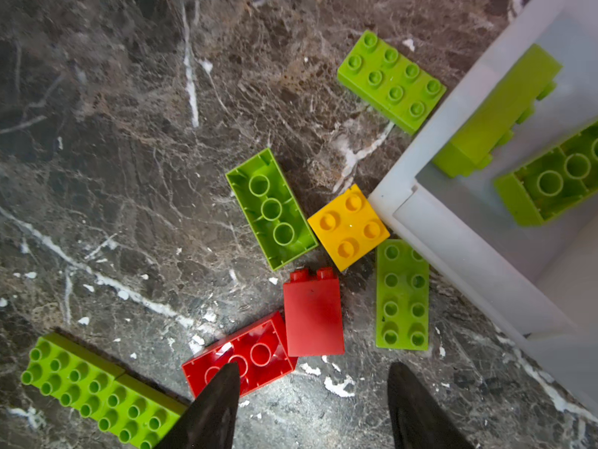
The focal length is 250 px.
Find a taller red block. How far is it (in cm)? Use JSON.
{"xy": [313, 315], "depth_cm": 14.0}
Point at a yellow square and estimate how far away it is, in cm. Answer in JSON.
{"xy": [347, 227], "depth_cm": 13.1}
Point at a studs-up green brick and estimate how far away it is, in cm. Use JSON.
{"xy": [403, 296], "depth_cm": 15.6}
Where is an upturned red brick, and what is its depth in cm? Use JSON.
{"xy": [251, 356], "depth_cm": 15.2}
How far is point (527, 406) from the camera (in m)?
0.157
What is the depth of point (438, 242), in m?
0.127
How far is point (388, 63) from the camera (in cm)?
15.7
